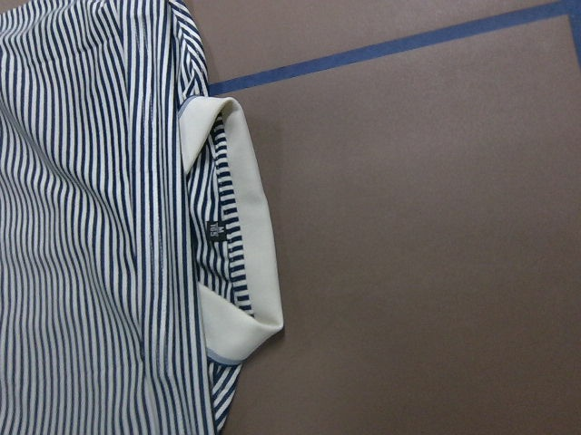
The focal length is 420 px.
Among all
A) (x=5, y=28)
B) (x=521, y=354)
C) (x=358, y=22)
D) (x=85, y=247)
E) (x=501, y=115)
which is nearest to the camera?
(x=521, y=354)

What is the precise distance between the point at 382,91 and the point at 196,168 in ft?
0.459

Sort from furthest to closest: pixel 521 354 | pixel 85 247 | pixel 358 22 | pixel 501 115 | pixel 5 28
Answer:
1. pixel 5 28
2. pixel 85 247
3. pixel 358 22
4. pixel 501 115
5. pixel 521 354

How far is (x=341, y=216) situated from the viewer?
0.277m

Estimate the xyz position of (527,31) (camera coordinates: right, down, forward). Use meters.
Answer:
(0.149, -0.117, 0.264)

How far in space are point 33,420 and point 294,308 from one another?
219 millimetres

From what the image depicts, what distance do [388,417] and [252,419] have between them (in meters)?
0.086

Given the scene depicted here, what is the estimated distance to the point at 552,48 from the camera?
259 millimetres

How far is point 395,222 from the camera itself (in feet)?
0.878

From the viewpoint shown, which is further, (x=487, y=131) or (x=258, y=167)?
(x=258, y=167)

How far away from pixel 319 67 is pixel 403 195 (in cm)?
10.9

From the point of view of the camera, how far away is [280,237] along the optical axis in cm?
28.6

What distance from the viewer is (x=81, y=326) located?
0.314 metres

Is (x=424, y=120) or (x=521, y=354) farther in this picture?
(x=424, y=120)

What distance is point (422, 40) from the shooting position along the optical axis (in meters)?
0.281

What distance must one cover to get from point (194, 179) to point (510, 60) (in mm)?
223

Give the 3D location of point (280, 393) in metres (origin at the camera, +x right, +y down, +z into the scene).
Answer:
(-0.007, 0.114, 0.269)

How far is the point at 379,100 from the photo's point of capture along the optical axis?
0.282 metres

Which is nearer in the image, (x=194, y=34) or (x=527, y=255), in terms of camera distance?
(x=527, y=255)

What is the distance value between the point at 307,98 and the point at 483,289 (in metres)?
0.170

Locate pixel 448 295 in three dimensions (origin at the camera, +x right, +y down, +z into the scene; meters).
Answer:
(0.095, 0.048, 0.253)

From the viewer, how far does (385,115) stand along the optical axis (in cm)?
28.0

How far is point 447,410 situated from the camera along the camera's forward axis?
24.4cm
